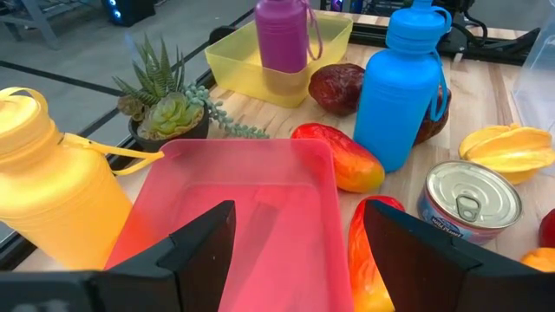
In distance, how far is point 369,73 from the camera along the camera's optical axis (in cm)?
28.9

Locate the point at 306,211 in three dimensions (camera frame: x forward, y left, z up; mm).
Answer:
(321, -31, -60)

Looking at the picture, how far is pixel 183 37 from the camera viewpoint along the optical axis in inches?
112.52

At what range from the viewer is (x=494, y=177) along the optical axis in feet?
0.942

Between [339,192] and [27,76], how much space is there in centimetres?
312.0

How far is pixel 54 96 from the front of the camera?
2146 mm

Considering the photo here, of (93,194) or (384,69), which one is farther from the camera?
(384,69)

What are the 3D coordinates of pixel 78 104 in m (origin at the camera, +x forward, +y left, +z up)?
(2.057, 1.488, 0.402)

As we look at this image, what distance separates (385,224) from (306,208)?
237mm

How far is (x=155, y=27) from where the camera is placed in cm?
309.6

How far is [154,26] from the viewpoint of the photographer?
3.117m

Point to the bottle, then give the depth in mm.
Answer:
(282, 35), 388 mm

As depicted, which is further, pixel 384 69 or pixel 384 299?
pixel 384 69

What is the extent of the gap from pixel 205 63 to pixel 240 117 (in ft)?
7.207

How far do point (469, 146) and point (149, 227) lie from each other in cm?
36.7

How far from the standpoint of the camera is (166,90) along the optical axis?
35.2cm

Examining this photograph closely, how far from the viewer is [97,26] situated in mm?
3147

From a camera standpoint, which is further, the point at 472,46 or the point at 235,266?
the point at 472,46
